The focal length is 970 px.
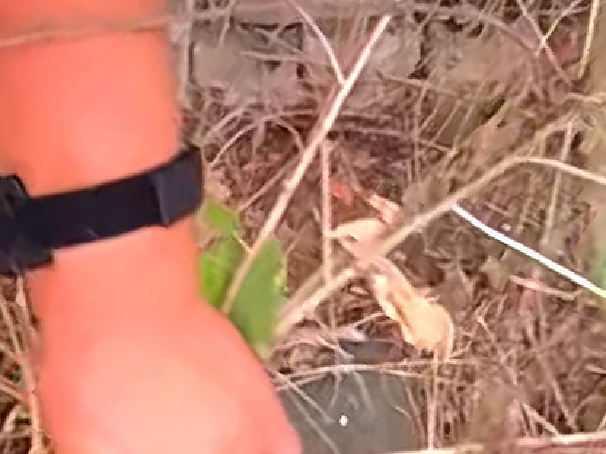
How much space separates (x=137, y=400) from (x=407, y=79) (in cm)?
67.0

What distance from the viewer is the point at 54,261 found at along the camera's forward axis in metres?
0.347

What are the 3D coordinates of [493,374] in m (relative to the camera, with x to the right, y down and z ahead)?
(0.177, 0.137, 0.908)

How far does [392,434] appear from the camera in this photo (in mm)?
873

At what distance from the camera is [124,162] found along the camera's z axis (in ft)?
1.132

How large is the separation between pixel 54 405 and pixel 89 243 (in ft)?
0.233

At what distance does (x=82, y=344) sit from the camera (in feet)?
1.189

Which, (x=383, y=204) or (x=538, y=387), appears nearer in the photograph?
(x=383, y=204)

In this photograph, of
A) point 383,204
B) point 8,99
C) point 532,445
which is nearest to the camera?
point 8,99

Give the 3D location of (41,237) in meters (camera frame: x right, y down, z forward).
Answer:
(-0.093, 0.004, 0.347)

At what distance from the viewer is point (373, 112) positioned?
992mm

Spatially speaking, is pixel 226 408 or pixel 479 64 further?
pixel 479 64

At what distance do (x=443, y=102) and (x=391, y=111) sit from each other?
0.054m

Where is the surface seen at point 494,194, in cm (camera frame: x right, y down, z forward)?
(19.5, -3.4, 98.4)

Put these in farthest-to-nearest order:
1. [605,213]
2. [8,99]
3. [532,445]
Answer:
[605,213]
[532,445]
[8,99]

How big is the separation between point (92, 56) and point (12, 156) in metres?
0.044

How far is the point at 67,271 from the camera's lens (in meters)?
0.347

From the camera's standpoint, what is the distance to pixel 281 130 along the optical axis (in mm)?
1011

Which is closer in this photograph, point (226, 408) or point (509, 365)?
point (226, 408)

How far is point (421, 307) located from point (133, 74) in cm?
25.4

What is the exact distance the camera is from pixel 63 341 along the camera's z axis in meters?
0.361

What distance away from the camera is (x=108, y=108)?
338 millimetres

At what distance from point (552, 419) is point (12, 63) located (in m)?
0.708
